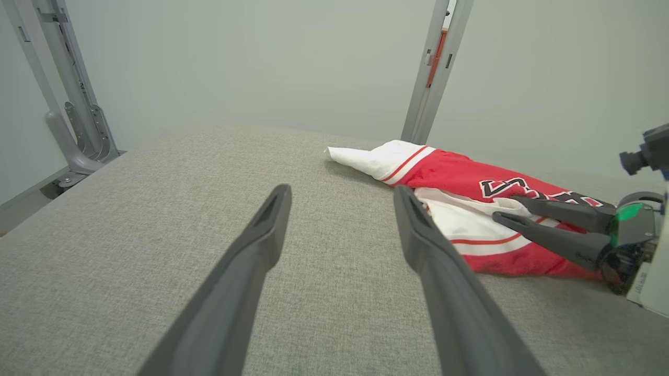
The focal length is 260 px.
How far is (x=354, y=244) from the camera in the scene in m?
0.241

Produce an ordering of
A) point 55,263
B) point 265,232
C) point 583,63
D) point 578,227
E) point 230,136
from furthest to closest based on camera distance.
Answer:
1. point 583,63
2. point 230,136
3. point 578,227
4. point 55,263
5. point 265,232

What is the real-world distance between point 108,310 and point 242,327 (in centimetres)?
19.0

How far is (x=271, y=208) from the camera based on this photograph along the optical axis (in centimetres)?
9.2

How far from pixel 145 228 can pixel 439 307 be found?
27.0 cm

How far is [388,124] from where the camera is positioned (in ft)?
2.473

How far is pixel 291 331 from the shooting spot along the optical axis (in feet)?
0.586

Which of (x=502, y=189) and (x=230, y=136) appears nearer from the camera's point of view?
(x=502, y=189)

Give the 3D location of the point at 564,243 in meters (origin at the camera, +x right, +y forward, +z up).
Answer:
(0.181, 0.194, -0.051)

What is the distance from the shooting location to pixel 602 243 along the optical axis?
18.1 cm

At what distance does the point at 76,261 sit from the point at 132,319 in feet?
0.281

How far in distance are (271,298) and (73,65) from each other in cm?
97.6

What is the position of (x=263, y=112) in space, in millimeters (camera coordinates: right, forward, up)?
(-210, 765, 199)

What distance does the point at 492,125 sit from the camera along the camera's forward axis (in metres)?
0.711

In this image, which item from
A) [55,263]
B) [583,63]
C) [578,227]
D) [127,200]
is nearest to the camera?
[55,263]

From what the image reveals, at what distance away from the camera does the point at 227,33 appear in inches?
25.85

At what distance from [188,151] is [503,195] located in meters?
0.399

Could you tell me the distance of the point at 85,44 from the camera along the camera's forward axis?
691 mm

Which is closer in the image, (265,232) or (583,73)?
(265,232)

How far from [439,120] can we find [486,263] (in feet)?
1.923

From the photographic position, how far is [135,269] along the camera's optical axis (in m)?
0.204

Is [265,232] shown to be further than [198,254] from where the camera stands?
No

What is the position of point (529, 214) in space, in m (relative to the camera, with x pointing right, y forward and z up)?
(0.194, 0.247, -0.035)
